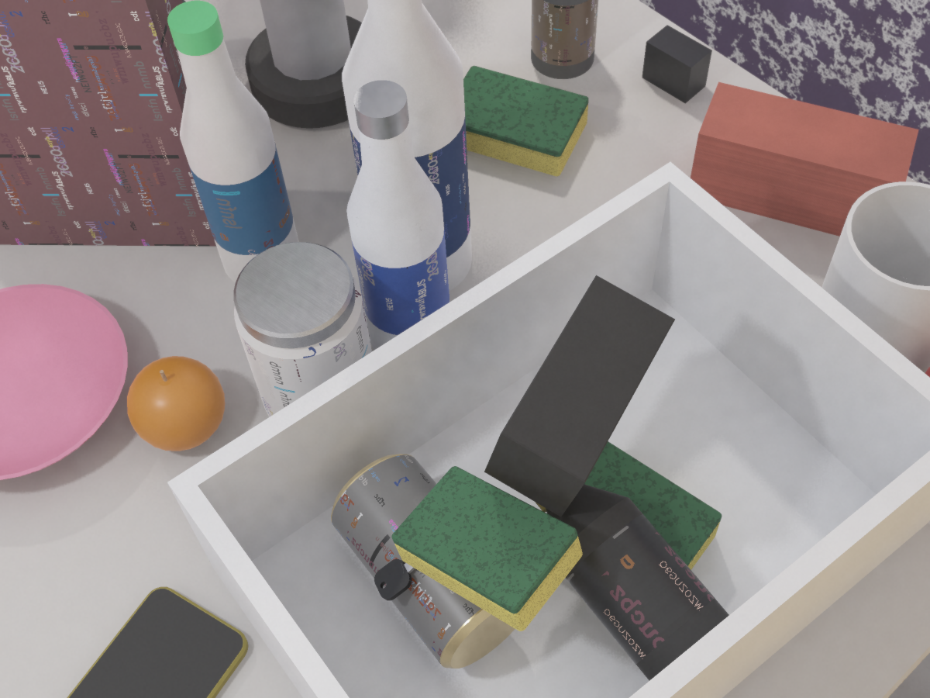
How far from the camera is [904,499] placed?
62.6 cm

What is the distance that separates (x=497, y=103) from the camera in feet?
3.05

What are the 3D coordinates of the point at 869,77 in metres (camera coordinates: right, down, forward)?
(0.419, -0.281, 1.202)

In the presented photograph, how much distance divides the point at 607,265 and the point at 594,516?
0.20 m

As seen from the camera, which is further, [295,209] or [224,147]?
[295,209]

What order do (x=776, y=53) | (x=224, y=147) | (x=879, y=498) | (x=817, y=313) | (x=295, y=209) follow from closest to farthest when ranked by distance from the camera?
(x=879, y=498) → (x=817, y=313) → (x=224, y=147) → (x=295, y=209) → (x=776, y=53)

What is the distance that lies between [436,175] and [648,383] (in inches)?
8.15

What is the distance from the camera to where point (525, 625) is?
0.61 meters

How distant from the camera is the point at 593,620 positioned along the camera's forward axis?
28.17 inches

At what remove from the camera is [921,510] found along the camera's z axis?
68.9 centimetres

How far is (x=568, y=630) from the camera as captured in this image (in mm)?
713

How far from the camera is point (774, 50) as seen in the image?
128.6 centimetres

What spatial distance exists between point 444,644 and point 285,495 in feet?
0.45

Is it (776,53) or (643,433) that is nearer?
(643,433)

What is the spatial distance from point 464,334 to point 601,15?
1.429ft

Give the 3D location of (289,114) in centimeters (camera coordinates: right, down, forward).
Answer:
(-14.3, -19.1, 94.8)

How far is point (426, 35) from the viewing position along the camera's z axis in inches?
27.12

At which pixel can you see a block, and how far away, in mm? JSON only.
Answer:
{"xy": [795, 157], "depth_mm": 834}
